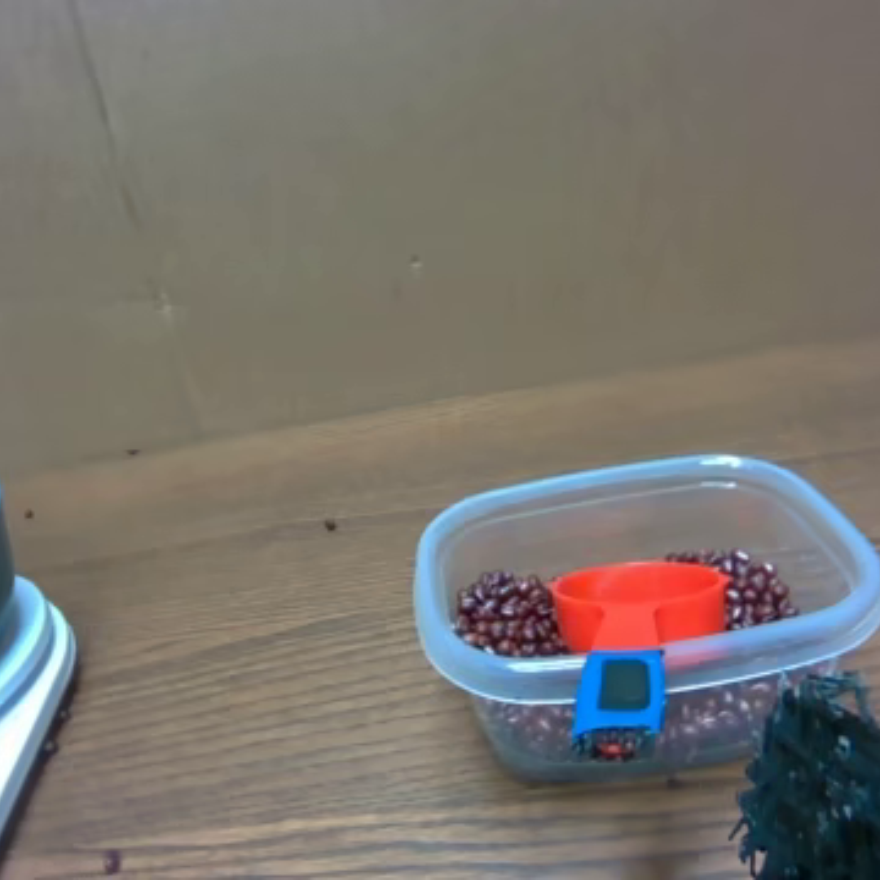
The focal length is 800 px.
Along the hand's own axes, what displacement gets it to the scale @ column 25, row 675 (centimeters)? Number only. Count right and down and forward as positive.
[-16.4, 18.1, 21.2]
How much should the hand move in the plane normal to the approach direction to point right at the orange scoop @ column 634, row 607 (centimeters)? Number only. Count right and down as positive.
[8.8, 9.8]
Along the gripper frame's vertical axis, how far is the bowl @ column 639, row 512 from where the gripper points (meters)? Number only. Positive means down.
0.104
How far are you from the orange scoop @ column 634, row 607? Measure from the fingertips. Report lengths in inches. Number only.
8.0
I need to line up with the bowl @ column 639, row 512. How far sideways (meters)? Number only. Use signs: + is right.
0.113
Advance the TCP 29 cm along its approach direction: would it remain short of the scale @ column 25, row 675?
No.
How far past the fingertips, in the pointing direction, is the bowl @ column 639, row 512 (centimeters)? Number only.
23.2
